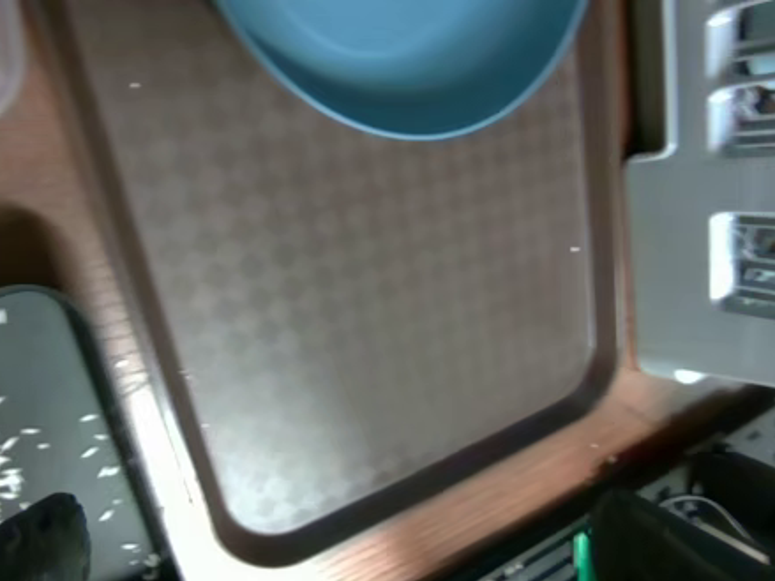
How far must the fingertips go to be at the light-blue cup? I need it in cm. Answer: Something like 25.7 cm.
